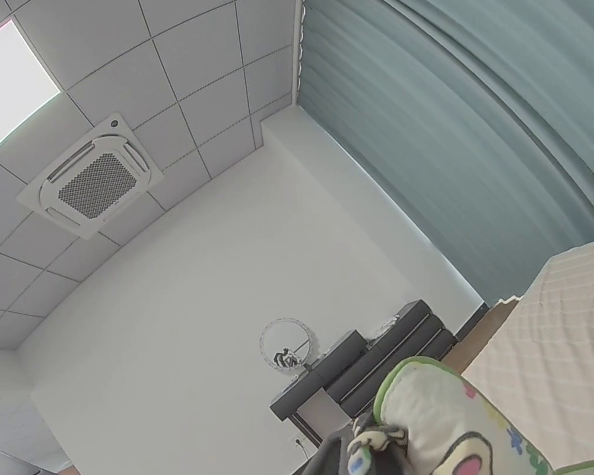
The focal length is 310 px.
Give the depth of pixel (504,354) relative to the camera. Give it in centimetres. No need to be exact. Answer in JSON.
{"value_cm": 96}
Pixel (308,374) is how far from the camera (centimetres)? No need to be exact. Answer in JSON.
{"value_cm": 239}
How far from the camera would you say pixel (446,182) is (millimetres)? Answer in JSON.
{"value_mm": 2104}
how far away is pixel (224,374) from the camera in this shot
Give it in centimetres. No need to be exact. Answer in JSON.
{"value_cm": 270}
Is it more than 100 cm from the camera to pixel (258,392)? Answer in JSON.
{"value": true}
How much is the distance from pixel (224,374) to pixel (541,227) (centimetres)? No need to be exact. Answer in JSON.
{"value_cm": 285}
